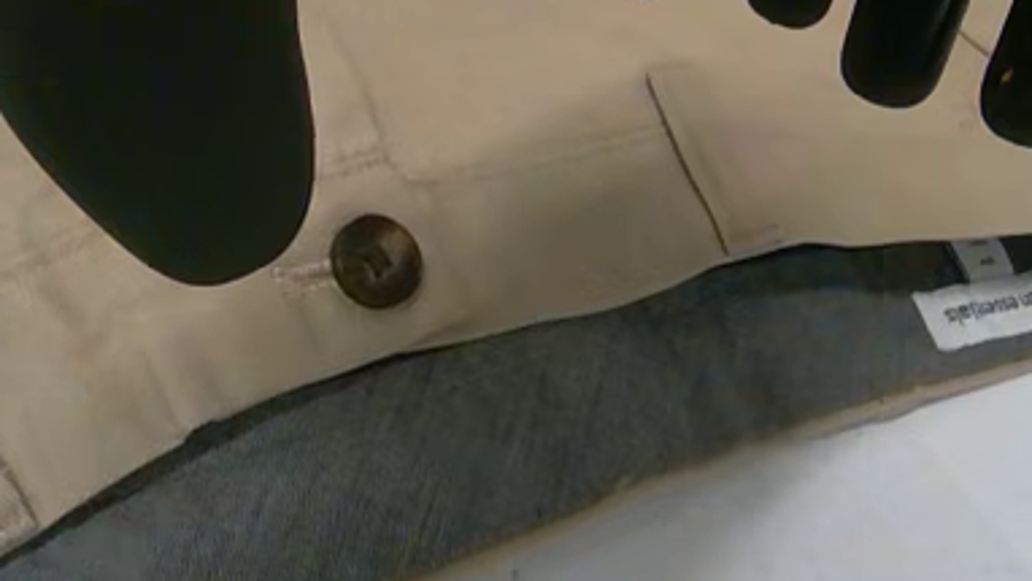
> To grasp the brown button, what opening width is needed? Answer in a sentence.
To grasp the brown button, the gripper must open about 1.8 centimetres.
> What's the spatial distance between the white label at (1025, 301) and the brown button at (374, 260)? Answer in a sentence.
The distance separating the white label and the brown button is roughly 17.3 centimetres.
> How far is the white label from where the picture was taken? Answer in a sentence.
The z-distance from the camera to the white label is 28.1 centimetres.
